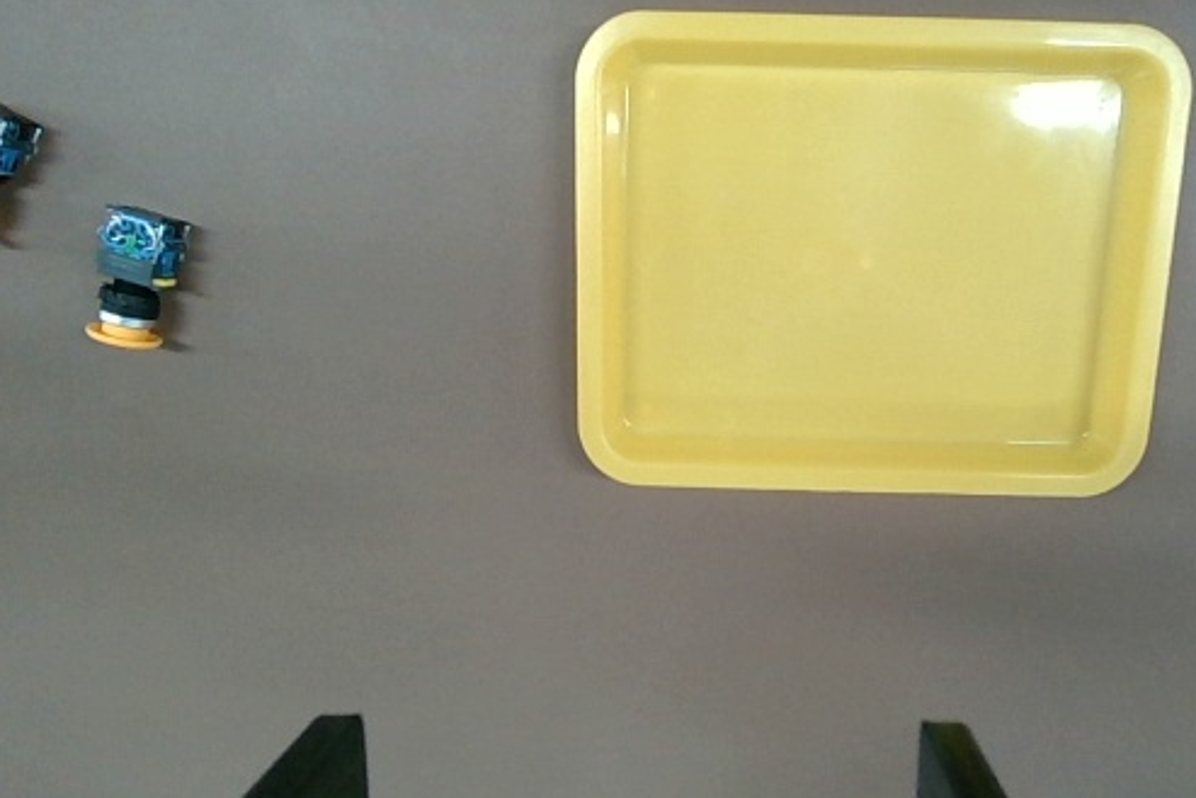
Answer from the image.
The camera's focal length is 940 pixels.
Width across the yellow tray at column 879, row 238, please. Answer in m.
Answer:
Around 0.334 m, I'd say.
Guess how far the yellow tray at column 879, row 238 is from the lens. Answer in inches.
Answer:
Its depth is about 21.8 in.
